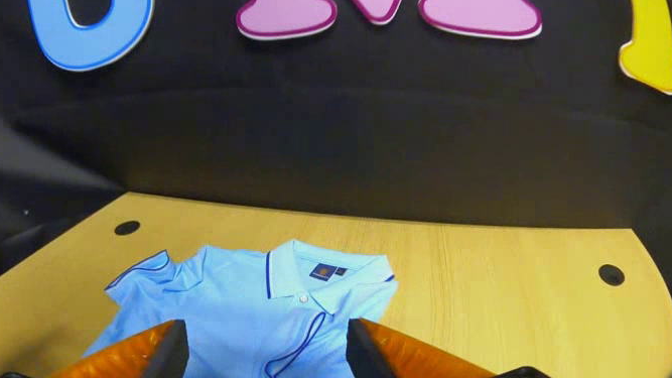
hey which is further back, the spot at pixel (308, 237) or the spot at pixel (495, 30)
Use a full sentence.
Answer: Comparing how far the spot at pixel (308, 237) and the spot at pixel (495, 30) are from the camera, the farther is the spot at pixel (308, 237).
hey which is further back, the spot at pixel (52, 174) or the spot at pixel (450, 127)
Use a full sentence.
Answer: Comparing how far the spot at pixel (52, 174) and the spot at pixel (450, 127) are from the camera, the farther is the spot at pixel (52, 174).
hey which is further back, the spot at pixel (125, 171) or the spot at pixel (117, 269)
Use a full sentence.
Answer: Comparing how far the spot at pixel (125, 171) and the spot at pixel (117, 269) are from the camera, the farther is the spot at pixel (125, 171).
How much distance separates the camera from the spot at pixel (115, 274)? Use a full sentence.
Answer: The range from the camera to the spot at pixel (115, 274) is 38.7 centimeters.
Distance of the spot at pixel (52, 174) relative to the spot at pixel (495, 30)? Use a full sentence.
Answer: Taking depth into account, the spot at pixel (495, 30) and the spot at pixel (52, 174) are 86.7 centimeters apart.
dist the spot at pixel (115, 274) to the spot at pixel (308, 237)? Use a full sentence.
Answer: A straight line from the spot at pixel (115, 274) to the spot at pixel (308, 237) would be 31.0 centimeters long.
